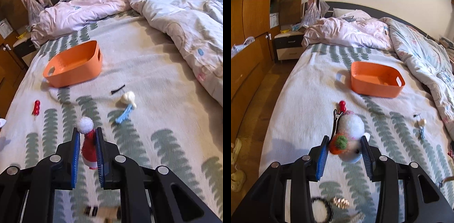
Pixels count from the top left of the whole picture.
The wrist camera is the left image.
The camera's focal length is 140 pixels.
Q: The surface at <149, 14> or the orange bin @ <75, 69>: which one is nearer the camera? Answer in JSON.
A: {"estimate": "orange bin @ <75, 69>"}
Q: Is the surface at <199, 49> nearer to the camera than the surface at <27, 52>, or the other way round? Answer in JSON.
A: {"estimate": "surface at <199, 49>"}
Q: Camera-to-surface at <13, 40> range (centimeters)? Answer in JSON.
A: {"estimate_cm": 123.3}
